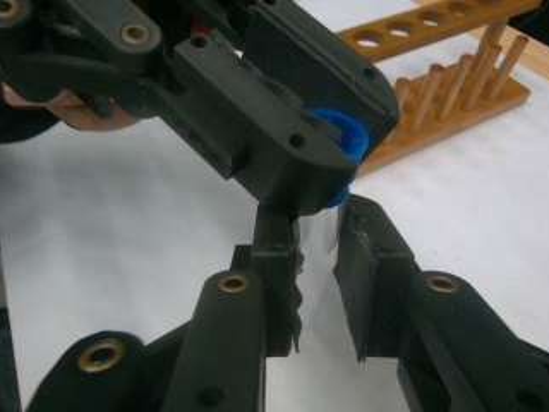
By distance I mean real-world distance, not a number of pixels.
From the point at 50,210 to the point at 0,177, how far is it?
0.062m

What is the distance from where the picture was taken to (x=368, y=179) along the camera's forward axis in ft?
0.959

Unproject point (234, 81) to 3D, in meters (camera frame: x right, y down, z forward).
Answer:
(-0.007, -0.023, 0.069)

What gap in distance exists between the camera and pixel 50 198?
28.5 cm

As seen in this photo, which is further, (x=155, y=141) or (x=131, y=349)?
(x=155, y=141)

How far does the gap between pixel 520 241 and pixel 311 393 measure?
179 millimetres

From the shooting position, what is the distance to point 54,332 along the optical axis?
22.2 centimetres

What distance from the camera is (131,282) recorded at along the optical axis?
241mm

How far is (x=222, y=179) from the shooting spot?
294 millimetres

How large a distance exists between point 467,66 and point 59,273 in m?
0.318

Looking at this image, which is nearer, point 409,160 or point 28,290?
point 28,290

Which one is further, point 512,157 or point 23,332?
point 512,157

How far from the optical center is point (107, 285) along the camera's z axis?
9.44 inches

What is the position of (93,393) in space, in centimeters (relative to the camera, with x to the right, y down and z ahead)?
(-2.3, 2.4, 4.7)

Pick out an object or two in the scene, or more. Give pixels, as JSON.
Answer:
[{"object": "small clear tube", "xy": [316, 230]}]

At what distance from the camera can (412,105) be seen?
12.60 inches

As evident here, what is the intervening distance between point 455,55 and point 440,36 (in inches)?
6.24

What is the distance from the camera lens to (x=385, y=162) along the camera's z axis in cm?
29.5
